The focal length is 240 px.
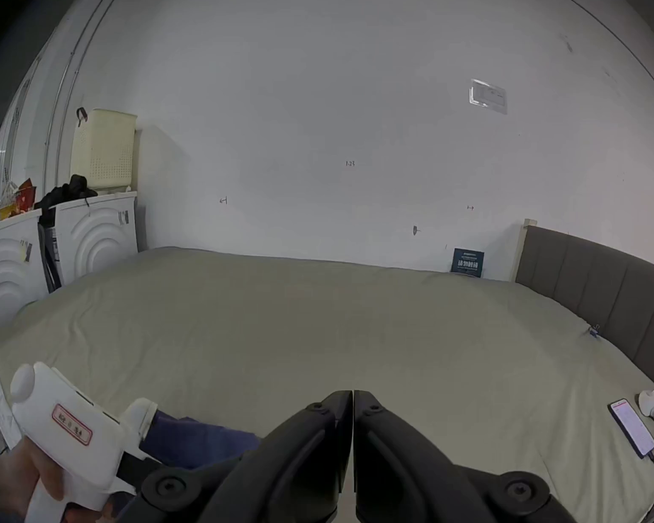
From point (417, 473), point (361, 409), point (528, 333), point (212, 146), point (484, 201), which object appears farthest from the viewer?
point (212, 146)

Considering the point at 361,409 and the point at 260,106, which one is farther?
the point at 260,106

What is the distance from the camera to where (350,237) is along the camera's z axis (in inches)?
45.02

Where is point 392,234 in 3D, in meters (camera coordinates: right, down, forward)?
(0.308, -0.130, 1.114)

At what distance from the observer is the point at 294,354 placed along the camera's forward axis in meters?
0.421

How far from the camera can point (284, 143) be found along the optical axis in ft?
3.539

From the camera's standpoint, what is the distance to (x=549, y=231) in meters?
0.754

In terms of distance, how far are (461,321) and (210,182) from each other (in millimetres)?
1292

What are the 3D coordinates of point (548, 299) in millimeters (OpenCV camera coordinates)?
(865, 124, 667)

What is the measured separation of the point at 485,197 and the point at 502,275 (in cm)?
43.4

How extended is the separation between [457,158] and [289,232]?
35.08 inches

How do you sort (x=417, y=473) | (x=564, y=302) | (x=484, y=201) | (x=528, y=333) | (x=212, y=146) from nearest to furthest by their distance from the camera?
(x=417, y=473) < (x=528, y=333) < (x=564, y=302) < (x=484, y=201) < (x=212, y=146)

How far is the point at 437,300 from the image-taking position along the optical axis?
0.699m

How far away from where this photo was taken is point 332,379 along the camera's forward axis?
36.1 cm

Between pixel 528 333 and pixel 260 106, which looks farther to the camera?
pixel 260 106

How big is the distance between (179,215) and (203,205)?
19.0 cm

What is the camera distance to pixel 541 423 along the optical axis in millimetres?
216

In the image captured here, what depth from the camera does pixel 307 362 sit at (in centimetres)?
40.1

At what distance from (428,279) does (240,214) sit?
944 mm

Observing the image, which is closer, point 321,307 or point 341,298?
point 321,307

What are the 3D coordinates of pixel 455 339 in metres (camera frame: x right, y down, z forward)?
(0.293, 0.175, 0.478)

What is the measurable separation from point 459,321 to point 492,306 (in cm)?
21.3

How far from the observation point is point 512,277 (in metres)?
1.019
